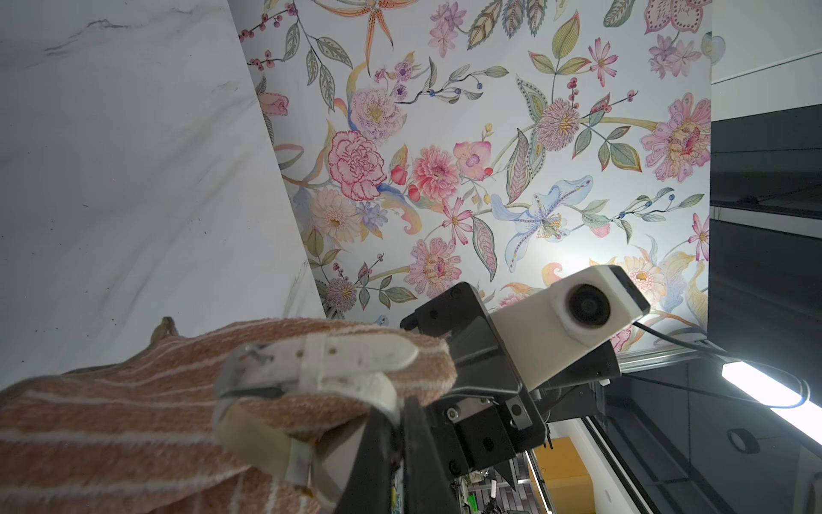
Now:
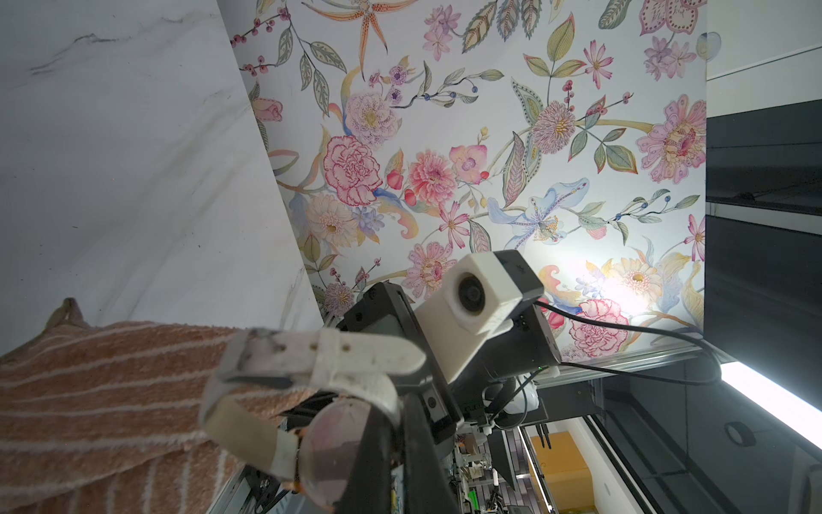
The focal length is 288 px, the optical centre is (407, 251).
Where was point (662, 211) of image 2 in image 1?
[666, 209]
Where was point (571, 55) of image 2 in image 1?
[576, 53]
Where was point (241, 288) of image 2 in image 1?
[246, 276]
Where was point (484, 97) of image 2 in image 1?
[489, 93]
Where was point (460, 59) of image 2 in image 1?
[466, 55]
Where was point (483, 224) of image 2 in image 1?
[486, 221]
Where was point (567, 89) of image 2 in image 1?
[571, 86]
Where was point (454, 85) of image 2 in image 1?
[459, 82]
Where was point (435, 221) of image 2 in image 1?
[438, 217]
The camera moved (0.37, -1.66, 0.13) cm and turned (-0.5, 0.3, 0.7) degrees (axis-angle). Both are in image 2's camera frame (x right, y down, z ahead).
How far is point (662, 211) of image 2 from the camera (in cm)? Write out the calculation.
In image 1: (666, 209)
Lens distortion: small
With the camera's turn undone = (666, 209) rotated by (0.5, -0.3, -0.7) degrees = (663, 203)
Parallax in y = 203 - 211 = -8 px, too small to triangulate
Depth by eye: about 66.9 cm
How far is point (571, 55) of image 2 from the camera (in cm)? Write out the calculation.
In image 1: (576, 53)
Lens distortion: small, but non-square pixels can throw off triangulation
Depth by eye: about 60.5 cm
